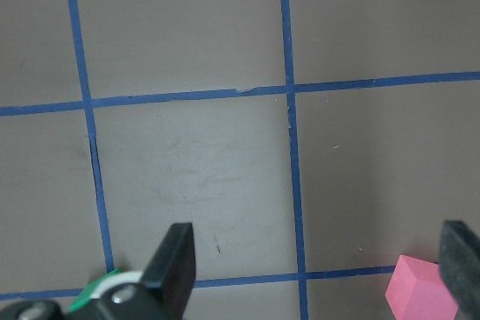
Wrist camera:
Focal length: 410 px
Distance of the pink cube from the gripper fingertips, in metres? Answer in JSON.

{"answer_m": 0.367}

